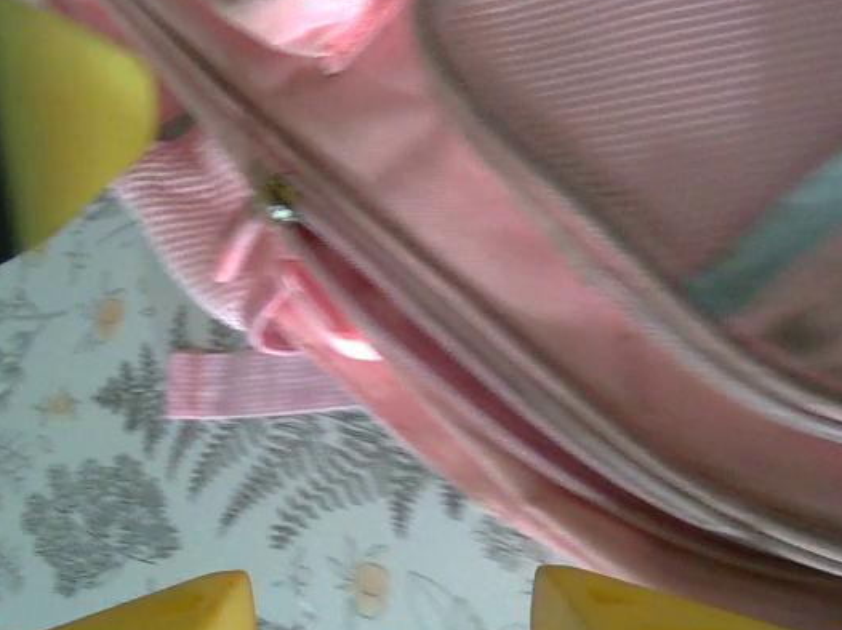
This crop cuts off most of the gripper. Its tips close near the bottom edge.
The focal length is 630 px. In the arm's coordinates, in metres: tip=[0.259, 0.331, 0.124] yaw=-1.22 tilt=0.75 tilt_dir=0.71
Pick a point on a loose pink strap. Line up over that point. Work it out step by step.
Loose pink strap: pixel (253, 382)
Going straight down, the gripper lands at: (498, 562)
Error right in the picture ~ -0.086 m
Error up in the picture ~ 0.065 m
Picture right, in the arm's axes = (cos(yaw), sin(yaw)) = (cos(-1.22), sin(-1.22)) = (0.344, -0.939)
Picture up, in the arm's axes = (-sin(yaw), cos(yaw)) = (0.939, 0.344)
Move = error right * picture right + error up * picture up = -0.086 * (0.344, -0.939) + 0.065 * (0.939, 0.344) = (0.031, 0.103) m
Target = tip + move = (0.259, 0.331) + (0.031, 0.103) = (0.290, 0.434) m
Distance to move = sqrt(0.031**2 + 0.103**2) = 0.108 m
Lined up already (within 0.02 m)? 0.108 >= 0.02, so no
